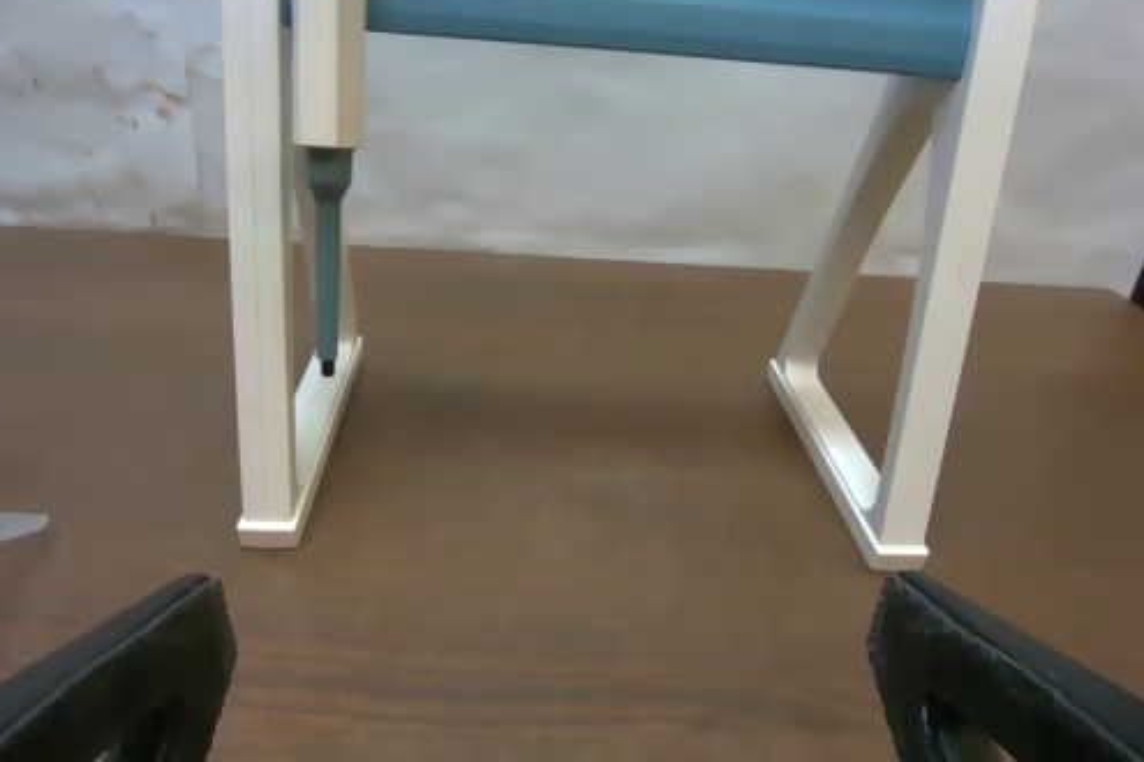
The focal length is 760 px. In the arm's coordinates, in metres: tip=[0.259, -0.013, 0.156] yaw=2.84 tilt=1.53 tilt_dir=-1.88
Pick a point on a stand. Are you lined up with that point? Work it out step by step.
Stand: at (925, 278)
Spot straight below the gripper: below the image
Gap right in the image ≈ 0.153 m
Gap up in the image ≈ 0.216 m
Image right, in the arm's axes = (cos(yaw), sin(yaw)) = (cos(2.84), sin(2.84)) = (-0.955, 0.297)
Image up, in the arm's axes = (-sin(yaw), cos(yaw)) = (-0.297, -0.955)
Move = gap right × image right + gap up × image up = 0.153 × (-0.955, 0.297) + 0.216 × (-0.297, -0.955) = (-0.210, -0.161) m
Target = tip + move = (0.259, -0.013) + (-0.210, -0.161) = (0.049, -0.174) m
Distance to move = √((-0.210)² + (-0.161)²) = 0.265 m
Lined up (within 0.02 m)? 0.265 ≥ 0.02, so no
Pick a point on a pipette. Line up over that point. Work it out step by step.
Pipette: at (327, 162)
Spot straight below the gripper: below the image
Gap right in the image ≈ -0.083 m
Gap up in the image ≈ 0.195 m
Image right, in the arm's axes = (cos(yaw), sin(yaw)) = (cos(2.84), sin(2.84)) = (-0.955, 0.297)
Image up, in the arm's axes = (-sin(yaw), cos(yaw)) = (-0.297, -0.955)
Move = gap right × image right + gap up × image up = -0.083 × (-0.955, 0.297) + 0.195 × (-0.297, -0.955) = (0.021, -0.211) m
Target = tip + move = (0.259, -0.013) + (0.021, -0.211) = (0.280, -0.224) m
Distance to move = √(0.021² + (-0.211)²) = 0.212 m
Lined up to begin with (within 0.02 m)? 0.212 ≥ 0.02, so no
